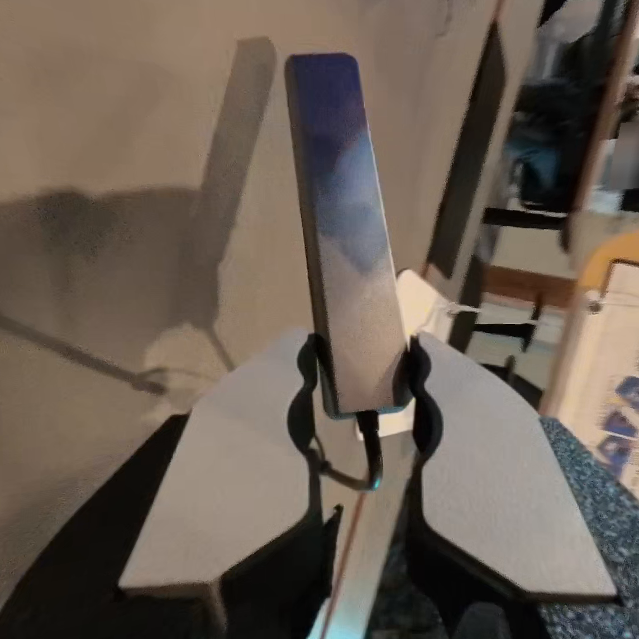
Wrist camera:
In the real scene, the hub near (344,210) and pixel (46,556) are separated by 0.118 meters, point to point.
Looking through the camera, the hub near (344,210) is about 0.149 meters away.
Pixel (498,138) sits 0.599 meters from the camera.
